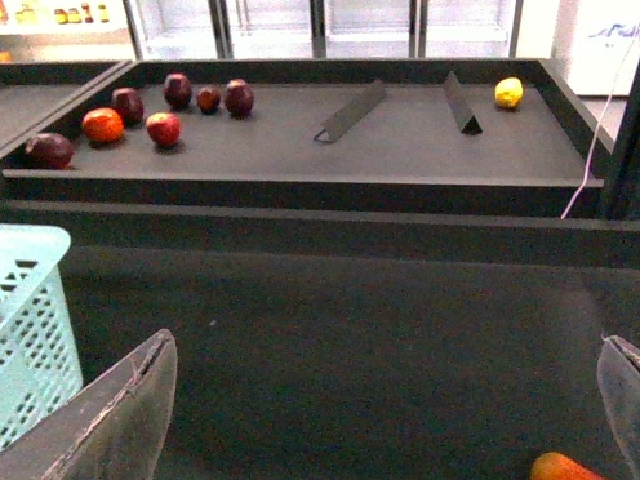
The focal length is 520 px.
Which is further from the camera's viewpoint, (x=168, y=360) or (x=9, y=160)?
(x=9, y=160)

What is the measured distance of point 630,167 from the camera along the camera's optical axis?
71.0cm

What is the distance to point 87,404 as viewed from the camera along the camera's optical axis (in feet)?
0.25

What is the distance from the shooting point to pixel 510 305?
683mm

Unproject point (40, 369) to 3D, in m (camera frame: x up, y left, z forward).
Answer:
(-0.123, 0.265, 0.499)

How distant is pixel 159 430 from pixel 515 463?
1.625 ft

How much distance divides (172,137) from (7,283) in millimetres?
698

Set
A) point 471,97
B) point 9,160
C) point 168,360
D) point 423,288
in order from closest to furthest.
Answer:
1. point 168,360
2. point 423,288
3. point 9,160
4. point 471,97

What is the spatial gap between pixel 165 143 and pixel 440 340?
796 mm

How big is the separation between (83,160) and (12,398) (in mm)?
768

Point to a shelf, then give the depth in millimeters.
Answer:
(319, 154), 1097 millimeters

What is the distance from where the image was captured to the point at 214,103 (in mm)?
1347

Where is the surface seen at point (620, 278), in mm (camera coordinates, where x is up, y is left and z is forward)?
(-55, -432, 715)

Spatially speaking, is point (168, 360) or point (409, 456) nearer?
point (168, 360)

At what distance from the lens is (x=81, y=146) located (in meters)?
1.19

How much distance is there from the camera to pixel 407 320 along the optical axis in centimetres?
67.3

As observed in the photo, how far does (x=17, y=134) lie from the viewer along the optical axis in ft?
3.60

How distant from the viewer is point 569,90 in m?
1.19

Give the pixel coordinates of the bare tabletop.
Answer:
(370, 347)
